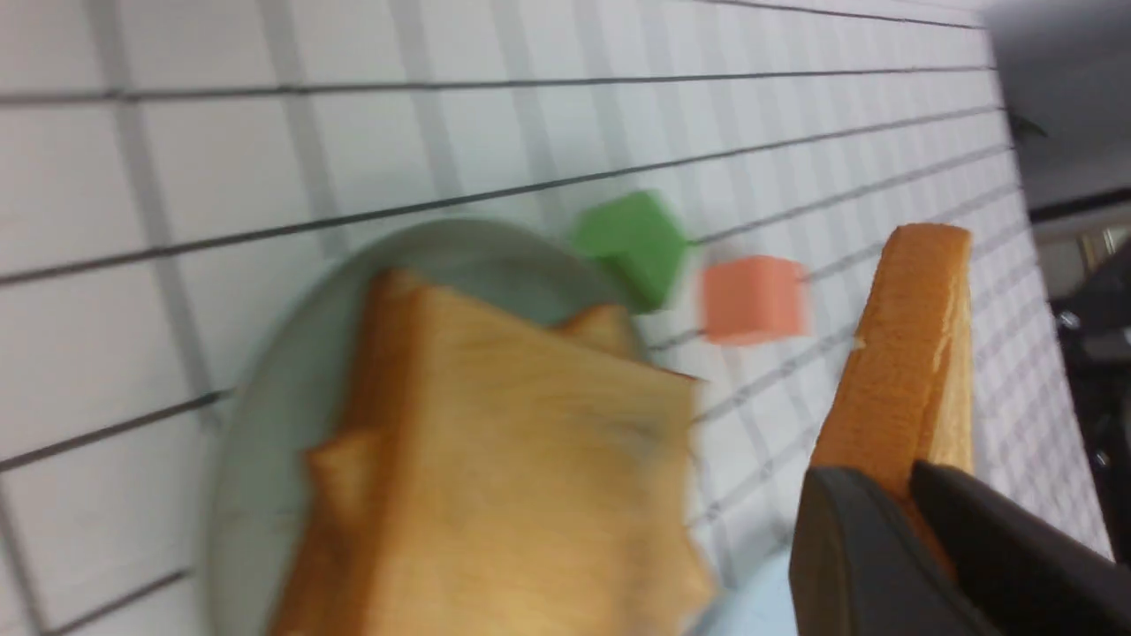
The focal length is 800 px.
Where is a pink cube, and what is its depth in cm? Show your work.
Location: (755, 307)
Endpoints: (702, 302), (804, 299)
Apparent size = sqrt((804 - 702)^2 + (302 - 299)^2) = 102 px
Real size ≈ 5.2 cm
Distance from the camera = focal length * real size / apparent size = 800 * 5.2 / 102 = 40.8 cm
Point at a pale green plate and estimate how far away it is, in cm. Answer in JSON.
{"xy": [484, 257], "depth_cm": 30.2}
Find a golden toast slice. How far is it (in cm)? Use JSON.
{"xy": [516, 546], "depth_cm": 23.3}
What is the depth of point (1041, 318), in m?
0.831
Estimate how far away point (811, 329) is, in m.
0.502
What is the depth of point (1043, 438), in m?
0.759
